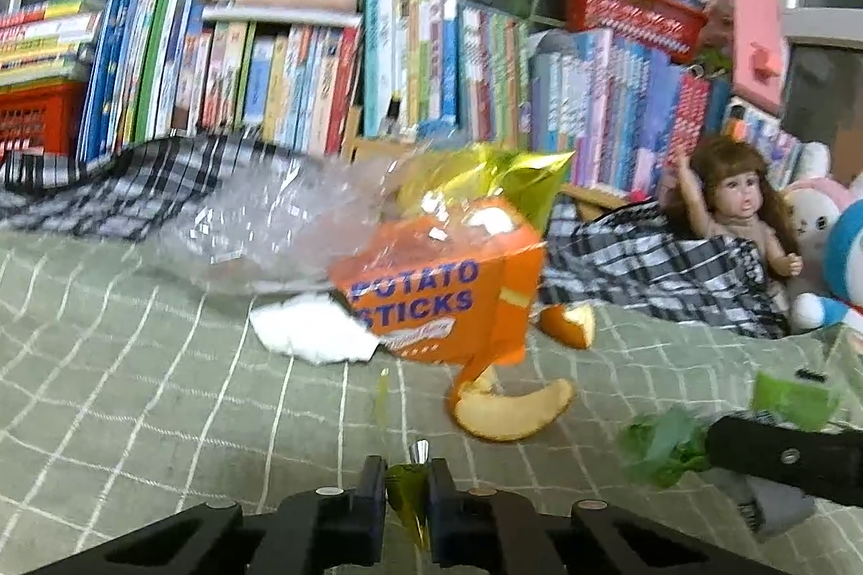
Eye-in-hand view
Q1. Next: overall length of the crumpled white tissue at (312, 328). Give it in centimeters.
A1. 6.0 cm

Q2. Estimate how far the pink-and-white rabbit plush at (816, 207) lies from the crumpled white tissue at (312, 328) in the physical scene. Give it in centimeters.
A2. 65.6 cm

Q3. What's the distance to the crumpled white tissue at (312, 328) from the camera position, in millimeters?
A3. 255 mm

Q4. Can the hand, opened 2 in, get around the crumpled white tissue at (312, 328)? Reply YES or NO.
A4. YES

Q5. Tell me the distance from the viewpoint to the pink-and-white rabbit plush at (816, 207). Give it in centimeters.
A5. 48.0 cm

